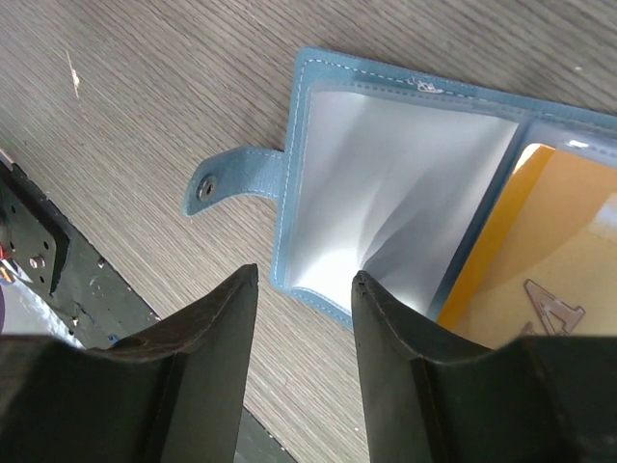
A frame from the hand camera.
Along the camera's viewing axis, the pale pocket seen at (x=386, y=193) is 13 centimetres out.
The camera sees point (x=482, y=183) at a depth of 11 centimetres.
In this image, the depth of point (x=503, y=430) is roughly 4 centimetres.
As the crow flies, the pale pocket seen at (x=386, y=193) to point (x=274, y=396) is 14 centimetres.
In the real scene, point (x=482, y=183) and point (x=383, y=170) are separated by 3 centimetres, point to point.
